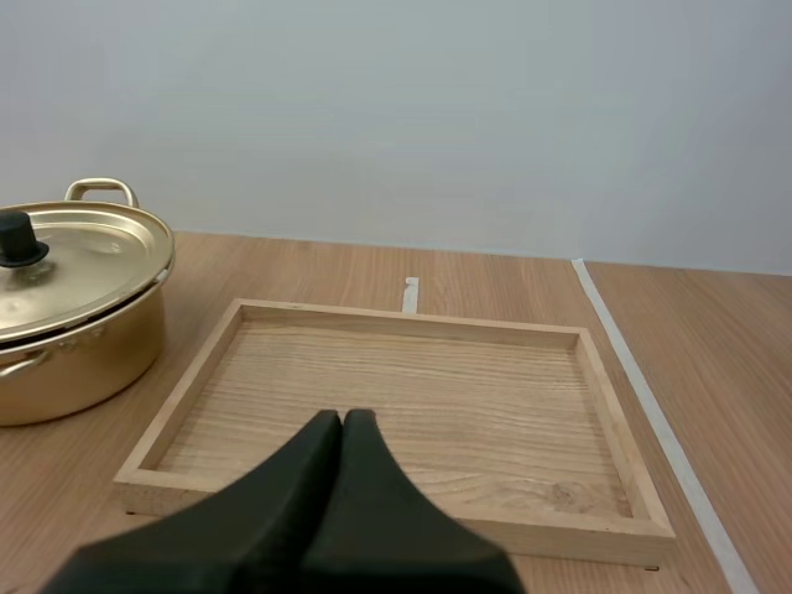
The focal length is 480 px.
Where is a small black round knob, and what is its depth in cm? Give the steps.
Pixel: (20, 250)
Edge pixels: (24, 212), (24, 265)
Span in the image = 265 - 212 = 53 px
Real span ~ 3.1 cm
Depth = focal length * real span / span in the image = 480 * 3.1 / 53 = 28.1 cm
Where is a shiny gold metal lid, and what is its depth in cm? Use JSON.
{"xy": [111, 250], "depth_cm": 30.8}
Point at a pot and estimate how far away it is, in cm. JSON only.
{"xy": [87, 269], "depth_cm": 28.5}
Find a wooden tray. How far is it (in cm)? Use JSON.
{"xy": [501, 417], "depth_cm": 28.9}
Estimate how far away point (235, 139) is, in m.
0.434
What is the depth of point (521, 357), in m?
0.336
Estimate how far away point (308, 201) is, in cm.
46.3
